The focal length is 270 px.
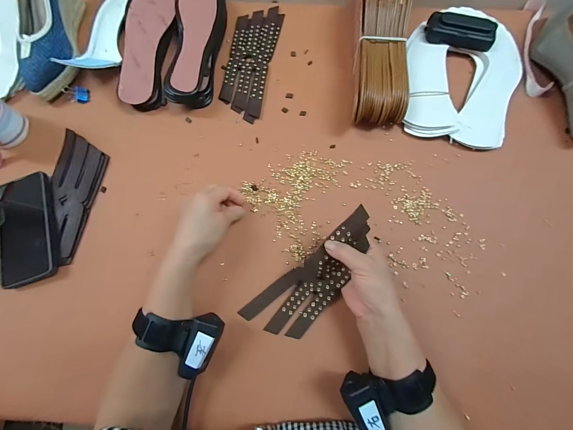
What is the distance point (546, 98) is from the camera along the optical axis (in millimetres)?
442

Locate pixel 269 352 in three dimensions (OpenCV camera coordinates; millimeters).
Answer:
(-23, 187, 370)

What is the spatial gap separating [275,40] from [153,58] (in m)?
0.207

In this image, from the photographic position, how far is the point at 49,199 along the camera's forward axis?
0.404 meters

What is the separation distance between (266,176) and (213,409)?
1.068 ft

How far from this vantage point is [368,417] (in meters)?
0.286

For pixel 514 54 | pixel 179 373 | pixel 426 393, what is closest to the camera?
pixel 426 393

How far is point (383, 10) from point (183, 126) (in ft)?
1.165

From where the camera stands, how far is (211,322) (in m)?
0.321

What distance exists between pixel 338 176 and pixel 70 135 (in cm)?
43.0

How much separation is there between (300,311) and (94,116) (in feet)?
1.482

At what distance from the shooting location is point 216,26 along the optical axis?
44.3 cm

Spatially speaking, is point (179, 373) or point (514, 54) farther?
point (514, 54)

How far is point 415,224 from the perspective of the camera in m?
0.401

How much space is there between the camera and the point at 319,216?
40.8cm

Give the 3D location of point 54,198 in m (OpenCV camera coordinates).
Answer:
(-0.348, -0.024, 0.408)

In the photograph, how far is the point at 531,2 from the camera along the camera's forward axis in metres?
0.480

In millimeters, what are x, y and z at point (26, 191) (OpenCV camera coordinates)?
(-384, -35, 400)

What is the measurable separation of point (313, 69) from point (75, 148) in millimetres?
411

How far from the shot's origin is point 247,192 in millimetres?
415

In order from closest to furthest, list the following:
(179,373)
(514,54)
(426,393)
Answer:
1. (426,393)
2. (179,373)
3. (514,54)

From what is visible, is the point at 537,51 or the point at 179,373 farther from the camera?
the point at 537,51

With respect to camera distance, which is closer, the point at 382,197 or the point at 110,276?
the point at 382,197
